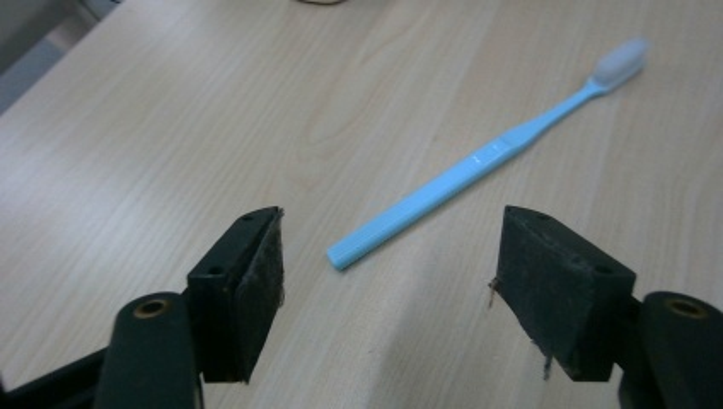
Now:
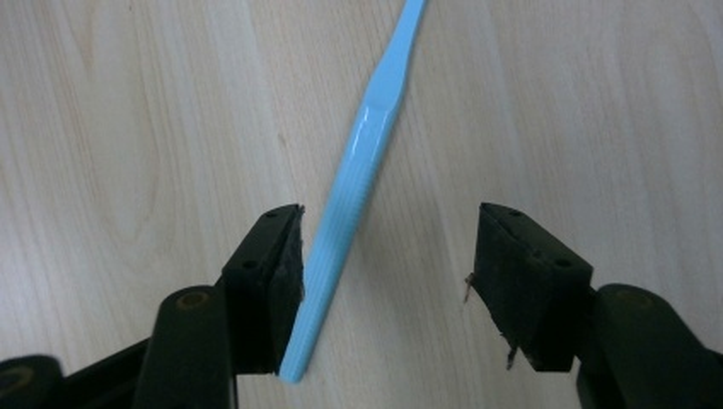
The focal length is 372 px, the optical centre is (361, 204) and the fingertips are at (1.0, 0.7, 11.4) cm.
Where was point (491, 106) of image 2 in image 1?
[583, 182]
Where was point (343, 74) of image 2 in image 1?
[495, 122]
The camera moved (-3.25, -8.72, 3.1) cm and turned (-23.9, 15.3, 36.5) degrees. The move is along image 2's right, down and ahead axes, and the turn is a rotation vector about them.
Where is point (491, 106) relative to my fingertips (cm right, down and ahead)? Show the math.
Match in image 1: (583, 182)
Lens distortion: small
With the camera's turn undone = (583, 182) rotated by (23.9, -15.3, -36.5) degrees = (388, -81)
Shift in y = -81 - 106 = -187 px
Pixels from centre = -81 - 204 = -285 px
Depth = (focal length * move down - pixels from centre * move ahead) / shift = (372 * (-8.72) - (-285) * 3.1) / (-187) = (-3243.84 - (-883.5)) / (-187) = -2360.34 / (-187) = 12.6 cm
Right of the camera = (x - centre x) * depth / focal length = (491 - 361) * 12.6 / 372 = 4.4 cm
Down from the camera = (y - centre y) * depth / focal length = (106 - 204) * 12.6 / 372 = -3.3 cm
From the fingertips = (right, down, depth) - fingertips = (4.4, -3.3, 12.6) - (1.0, 0.7, 11.4) = (3.4, -4.0, 1.2) cm
Is that point where the fingertips would close? no
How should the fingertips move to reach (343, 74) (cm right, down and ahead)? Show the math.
Match in image 1: (495, 122)
Lens distortion: small
With the camera's turn undone = (495, 122) rotated by (23.9, -15.3, -36.5) degrees = (271, -101)
Shift in y = -101 - 74 = -175 px
Pixels from centre = -101 - 204 = -305 px
Depth = (focal length * move down - pixels from centre * move ahead) / shift = (372 * (-8.72) - (-305) * 3.1) / (-175) = (-3243.84 - (-945.5)) / (-175) = -2298.34 / (-175) = 13.1 cm
Right of the camera = (x - centre x) * depth / focal length = (343 - 361) * 13.1 / 372 = -0.6 cm
Down from the camera = (y - centre y) * depth / focal length = (74 - 204) * 13.1 / 372 = -4.6 cm
From the fingertips = (right, down, depth) - fingertips = (-0.6, -4.6, 13.1) - (1.0, 0.7, 11.4) = (-1.6, -5.3, 1.7) cm
Is that point where the fingertips would close? no
